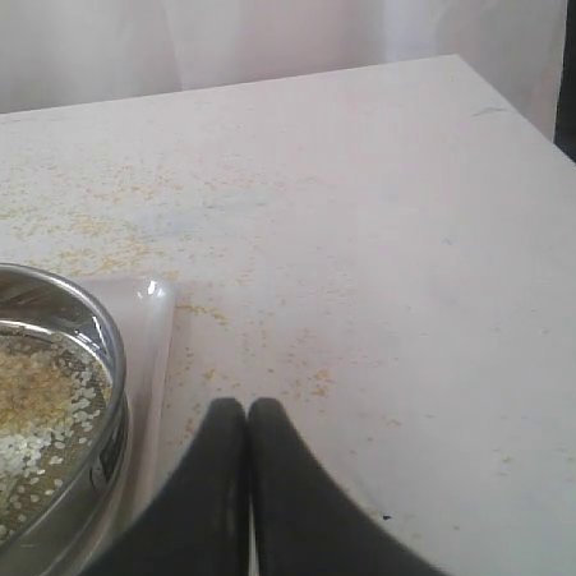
The sieve at (x=101, y=346) lies at roughly 333 mm from the camera.
The off-center distance of the tray at (x=152, y=346) from the gripper centerline is 46 mm left.
To be in line with the sieve at (x=101, y=346), the fingertips should slide 69 mm left.
